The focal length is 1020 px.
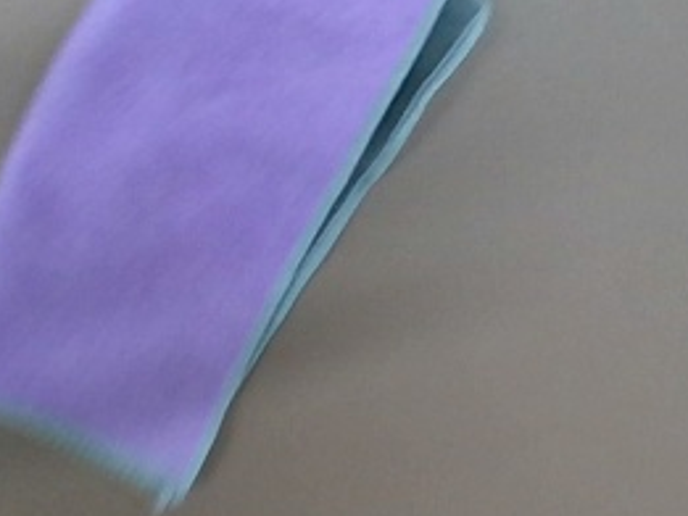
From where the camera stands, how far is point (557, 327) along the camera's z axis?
409 millimetres

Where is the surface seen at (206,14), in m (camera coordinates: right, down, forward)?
(-0.049, -0.088, 0.365)

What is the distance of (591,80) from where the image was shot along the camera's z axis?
0.38 m

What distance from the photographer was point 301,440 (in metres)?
0.41

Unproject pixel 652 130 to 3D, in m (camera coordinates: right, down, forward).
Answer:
(0.117, -0.049, 0.390)

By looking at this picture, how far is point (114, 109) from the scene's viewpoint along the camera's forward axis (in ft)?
1.22

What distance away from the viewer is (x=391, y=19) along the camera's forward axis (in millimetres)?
370

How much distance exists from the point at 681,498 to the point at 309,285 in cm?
18.5

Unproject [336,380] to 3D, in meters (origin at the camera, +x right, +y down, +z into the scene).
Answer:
(-0.003, 0.049, 0.408)

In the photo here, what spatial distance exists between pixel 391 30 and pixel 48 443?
0.21 m

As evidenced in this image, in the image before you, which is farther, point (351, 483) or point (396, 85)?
point (351, 483)

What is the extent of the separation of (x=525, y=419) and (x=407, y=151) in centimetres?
12.2

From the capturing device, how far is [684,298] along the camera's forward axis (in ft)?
1.34

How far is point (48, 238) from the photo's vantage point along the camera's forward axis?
15.05 inches

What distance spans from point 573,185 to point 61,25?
0.20 m

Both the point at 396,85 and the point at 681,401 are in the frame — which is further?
the point at 681,401

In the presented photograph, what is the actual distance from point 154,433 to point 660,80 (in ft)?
0.79

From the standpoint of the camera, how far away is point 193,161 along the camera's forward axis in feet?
1.24

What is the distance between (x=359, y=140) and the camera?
38.1 cm
